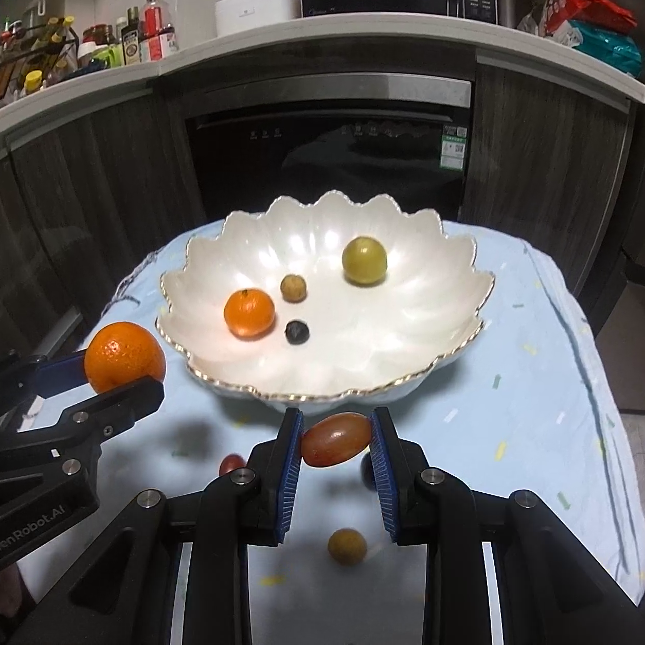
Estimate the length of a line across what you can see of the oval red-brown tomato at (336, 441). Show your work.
True size ≈ 1.8 cm
Edges: (325, 418), (347, 461)
Size in pixels = √((347 − 325)² + (461 − 418)²) = 48 px
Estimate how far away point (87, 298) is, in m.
0.452
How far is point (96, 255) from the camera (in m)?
0.454
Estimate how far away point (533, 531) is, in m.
0.052
